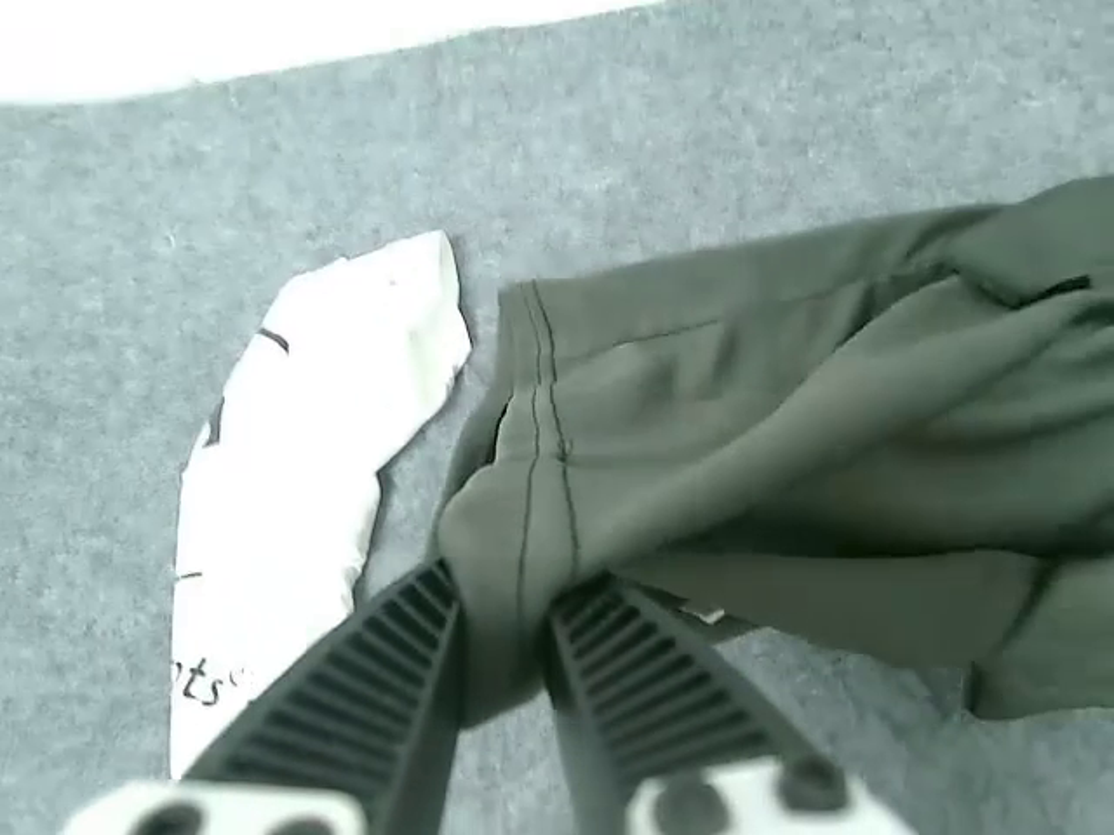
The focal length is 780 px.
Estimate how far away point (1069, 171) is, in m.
0.358
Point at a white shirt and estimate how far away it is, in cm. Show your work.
Pixel: (315, 468)
Edges: (169, 750), (405, 238)
Apparent size = √((405 - 169)² + (750 - 238)²) = 564 px
Real size ≈ 23.8 cm
Depth = focal length × real size / apparent size = 780 × 23.8 / 564 = 32.9 cm
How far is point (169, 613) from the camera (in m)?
0.355
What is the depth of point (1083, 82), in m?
0.373
